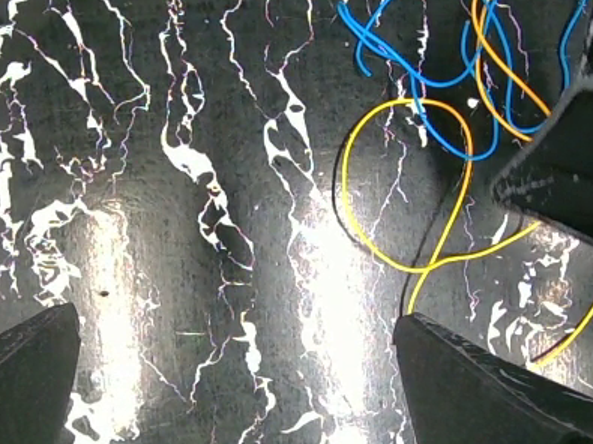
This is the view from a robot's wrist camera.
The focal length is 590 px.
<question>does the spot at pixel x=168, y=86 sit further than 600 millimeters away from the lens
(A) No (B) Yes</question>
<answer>A</answer>
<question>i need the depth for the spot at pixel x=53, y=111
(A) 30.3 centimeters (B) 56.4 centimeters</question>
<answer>A</answer>
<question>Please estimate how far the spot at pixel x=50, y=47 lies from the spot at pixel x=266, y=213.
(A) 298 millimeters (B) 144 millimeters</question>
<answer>B</answer>
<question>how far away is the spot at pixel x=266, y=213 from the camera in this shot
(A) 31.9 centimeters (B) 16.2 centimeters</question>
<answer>A</answer>
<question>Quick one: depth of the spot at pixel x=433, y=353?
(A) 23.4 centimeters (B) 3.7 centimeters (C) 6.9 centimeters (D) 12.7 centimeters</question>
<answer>D</answer>
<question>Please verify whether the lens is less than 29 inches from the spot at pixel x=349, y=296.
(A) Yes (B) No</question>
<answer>A</answer>
